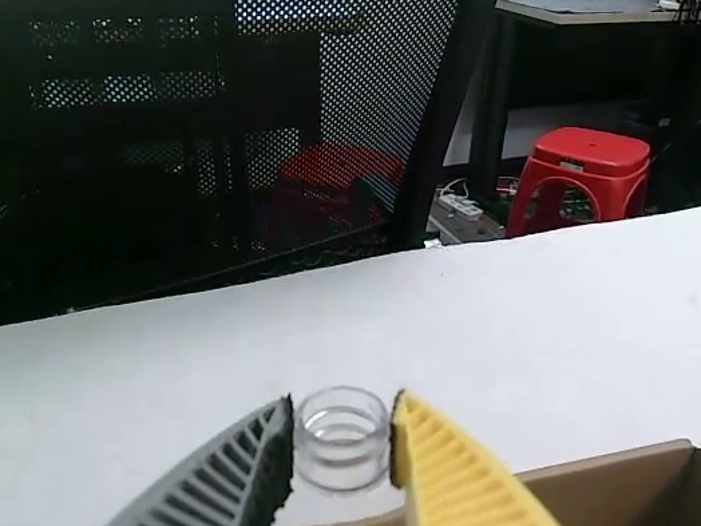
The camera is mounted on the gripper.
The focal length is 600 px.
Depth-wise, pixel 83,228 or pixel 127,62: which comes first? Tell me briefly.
pixel 127,62
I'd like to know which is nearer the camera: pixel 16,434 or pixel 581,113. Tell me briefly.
Should be pixel 16,434.
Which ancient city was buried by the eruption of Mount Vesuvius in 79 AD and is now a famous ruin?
Pompeii
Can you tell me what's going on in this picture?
A gripper with one grey and one yellow finger holds a clear round object over a white table, with a black mesh chair and red stools behind it.
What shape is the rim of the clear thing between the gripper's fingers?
Its rim is round, like a ring.
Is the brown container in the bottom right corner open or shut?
Open
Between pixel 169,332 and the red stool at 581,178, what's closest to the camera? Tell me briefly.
Going with pixel 169,332.
